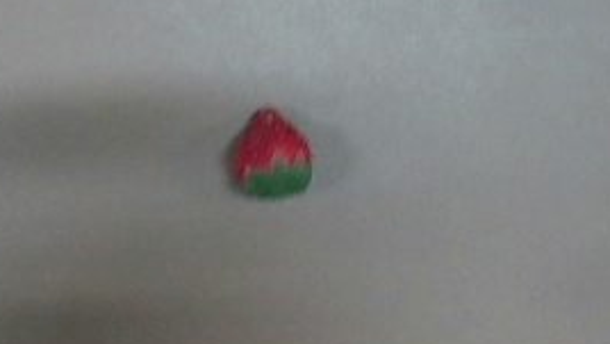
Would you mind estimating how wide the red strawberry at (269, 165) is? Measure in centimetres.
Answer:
around 3.1 centimeters
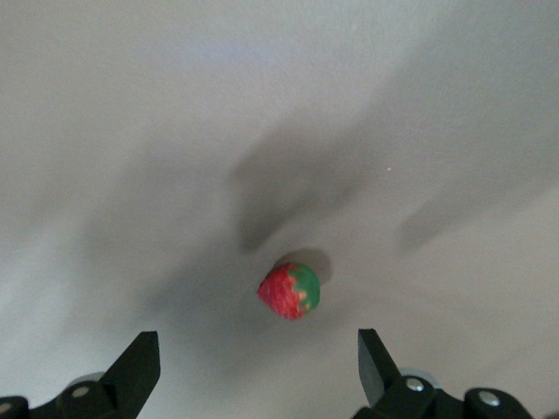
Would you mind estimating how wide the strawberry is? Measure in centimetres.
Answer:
around 3.3 centimeters
